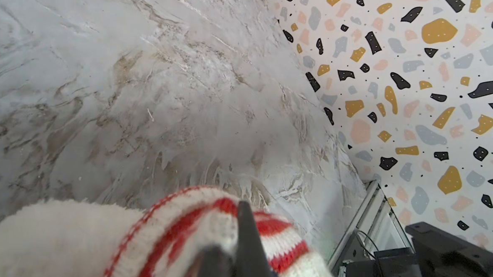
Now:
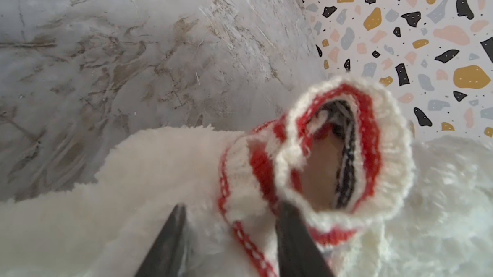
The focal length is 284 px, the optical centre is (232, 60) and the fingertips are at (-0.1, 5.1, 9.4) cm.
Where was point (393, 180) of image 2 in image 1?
out of view
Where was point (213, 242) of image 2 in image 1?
out of view
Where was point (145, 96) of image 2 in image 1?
[89, 156]
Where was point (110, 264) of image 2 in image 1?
out of view
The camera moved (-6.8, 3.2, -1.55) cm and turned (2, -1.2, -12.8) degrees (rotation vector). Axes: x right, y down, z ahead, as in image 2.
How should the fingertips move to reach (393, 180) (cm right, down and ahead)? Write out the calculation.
Match in image 1: out of view, so can't triangulate
Depth by eye: about 9.3 cm
Right of the camera: about 5.3 cm
Down from the camera: about 3.7 cm
From the fingertips = (right, down, depth) - fingertips = (5.3, 3.7, 9.3) - (-0.1, 5.1, 9.4) = (5.4, -1.4, -0.1) cm
Between the fingers? no
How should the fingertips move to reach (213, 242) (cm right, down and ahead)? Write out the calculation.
Match in image 1: out of view, so can't triangulate
Depth by eye: about 9.3 cm
Right of the camera: about -0.6 cm
Down from the camera: about 5.6 cm
From the fingertips = (right, down, depth) - fingertips = (-0.6, 5.6, 9.3) - (-0.1, 5.1, 9.4) = (-0.5, 0.5, -0.1) cm
Between the fingers? yes
